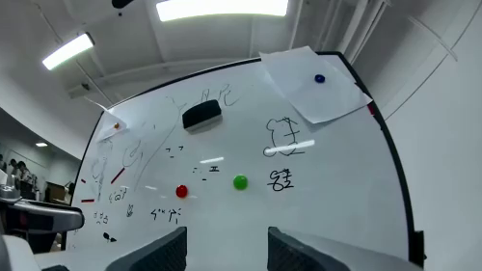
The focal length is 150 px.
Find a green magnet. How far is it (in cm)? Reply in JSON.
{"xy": [240, 182], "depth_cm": 29.7}
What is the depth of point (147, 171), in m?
0.396
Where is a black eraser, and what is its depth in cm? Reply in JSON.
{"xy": [208, 112], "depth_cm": 37.1}
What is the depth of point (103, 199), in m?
0.416
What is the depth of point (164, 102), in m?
0.510
